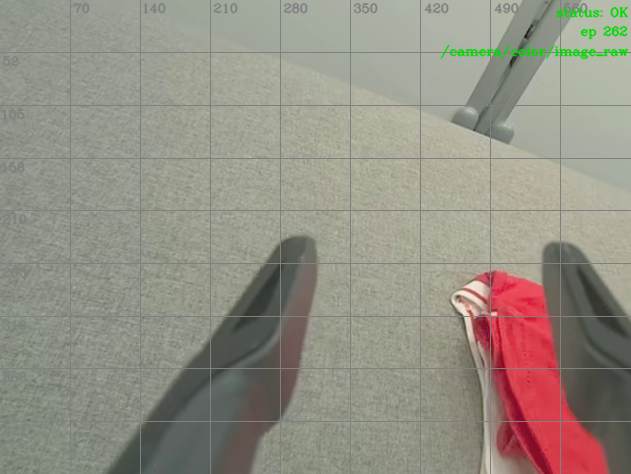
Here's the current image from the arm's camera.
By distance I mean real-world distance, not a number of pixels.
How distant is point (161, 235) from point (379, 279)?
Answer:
approx. 4.6 in
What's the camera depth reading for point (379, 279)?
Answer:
approx. 12.8 in
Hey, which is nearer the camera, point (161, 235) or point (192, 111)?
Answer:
point (161, 235)
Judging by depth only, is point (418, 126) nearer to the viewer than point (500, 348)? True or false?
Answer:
false
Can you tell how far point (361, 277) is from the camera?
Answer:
approx. 12.7 in
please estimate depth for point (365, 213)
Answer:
approx. 14.3 in
